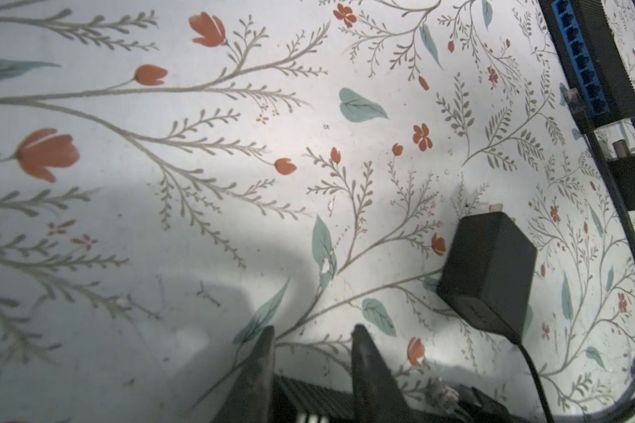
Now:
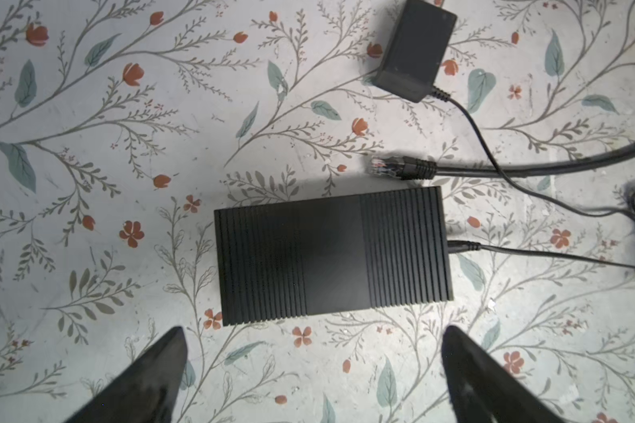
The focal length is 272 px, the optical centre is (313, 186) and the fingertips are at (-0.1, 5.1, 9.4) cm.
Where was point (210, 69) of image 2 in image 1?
[223, 198]
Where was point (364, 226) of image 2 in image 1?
out of view
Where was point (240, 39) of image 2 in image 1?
[284, 170]
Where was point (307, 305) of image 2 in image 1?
out of view
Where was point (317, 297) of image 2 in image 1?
out of view
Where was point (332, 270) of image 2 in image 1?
out of view
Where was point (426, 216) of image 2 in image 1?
out of view
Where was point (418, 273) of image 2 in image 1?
out of view
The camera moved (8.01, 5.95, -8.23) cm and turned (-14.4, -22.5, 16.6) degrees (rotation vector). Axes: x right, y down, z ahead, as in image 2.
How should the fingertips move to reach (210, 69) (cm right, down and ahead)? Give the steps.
Match in image 1: (223, 198)
Lens distortion: small
Without the rotation = (223, 198) rotated by (14.4, 22.5, -16.6) degrees = (329, 139)
Parallax in x = 329 - 210 = 119 px
Pixels from centre = 329 - 313 = 16 px
Depth = (focal length * move right - pixels from centre * move ahead) / parallax = (272 * 8.01 - 16 * (-8.23)) / 119 = (2178.72 - (-131.68)) / 119 = 2310.4 / 119 = 19.4 cm
Right of the camera ~ -7.4 cm
Down from the camera ~ -7.9 cm
From the fingertips = (right, down, depth) - fingertips = (-7.4, -7.9, 19.4) - (-0.1, 5.1, 9.4) = (-7.3, -13.0, 10.0) cm
Between the fingers? no
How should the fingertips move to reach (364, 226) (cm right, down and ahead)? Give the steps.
Match in image 1: out of view, so can't triangulate
Depth ~ 16.7 cm
Right of the camera ~ 3.1 cm
Down from the camera ~ 2.3 cm
From the fingertips = (right, down, depth) - fingertips = (3.1, 2.3, 16.7) - (-0.1, 5.1, 9.4) = (3.2, -2.8, 7.3) cm
Between the fingers? no
